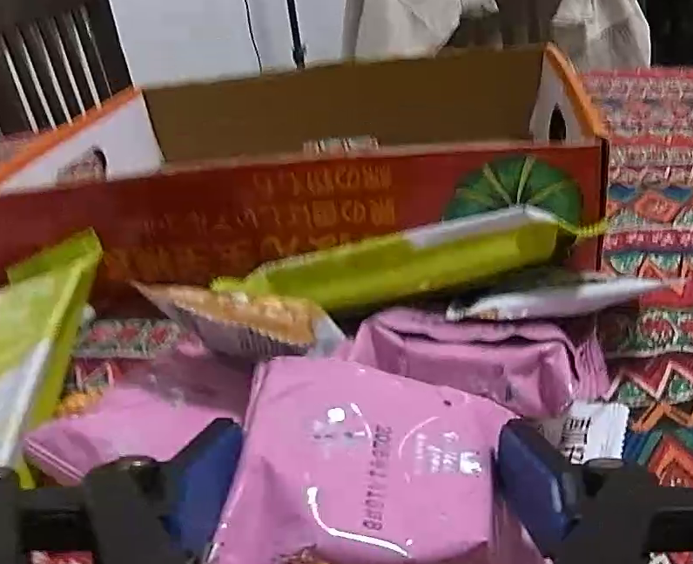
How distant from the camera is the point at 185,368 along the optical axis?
0.219 metres

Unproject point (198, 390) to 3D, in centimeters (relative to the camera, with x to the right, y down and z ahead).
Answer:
(-4.9, 3.6, 20.7)

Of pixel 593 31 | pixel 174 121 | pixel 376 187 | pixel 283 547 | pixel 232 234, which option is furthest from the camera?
pixel 593 31

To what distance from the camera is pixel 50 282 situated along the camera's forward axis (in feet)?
0.785

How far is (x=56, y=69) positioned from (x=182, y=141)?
0.692m

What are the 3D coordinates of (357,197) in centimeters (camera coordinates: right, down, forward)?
(0.4, -3.5, 26.5)

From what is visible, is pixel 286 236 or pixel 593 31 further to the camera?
pixel 593 31

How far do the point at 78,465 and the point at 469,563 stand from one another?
12.6 cm

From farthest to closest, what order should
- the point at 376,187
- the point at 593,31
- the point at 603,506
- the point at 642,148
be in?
1. the point at 593,31
2. the point at 642,148
3. the point at 376,187
4. the point at 603,506

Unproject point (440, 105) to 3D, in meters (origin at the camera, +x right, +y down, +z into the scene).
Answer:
(0.069, -0.129, 0.460)

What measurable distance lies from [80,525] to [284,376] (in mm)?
65

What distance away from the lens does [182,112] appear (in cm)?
50.1

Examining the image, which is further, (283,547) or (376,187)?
(376,187)

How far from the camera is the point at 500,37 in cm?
112.7

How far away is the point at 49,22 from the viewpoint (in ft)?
3.277

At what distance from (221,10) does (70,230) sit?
1.522m

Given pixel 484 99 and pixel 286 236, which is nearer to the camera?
pixel 286 236

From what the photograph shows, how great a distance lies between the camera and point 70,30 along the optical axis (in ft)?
3.505

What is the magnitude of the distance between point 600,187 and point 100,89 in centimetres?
113.3

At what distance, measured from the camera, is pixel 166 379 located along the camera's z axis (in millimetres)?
212

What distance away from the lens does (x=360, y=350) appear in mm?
197

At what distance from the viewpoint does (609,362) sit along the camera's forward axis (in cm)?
22.9

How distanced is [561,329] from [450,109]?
278 millimetres
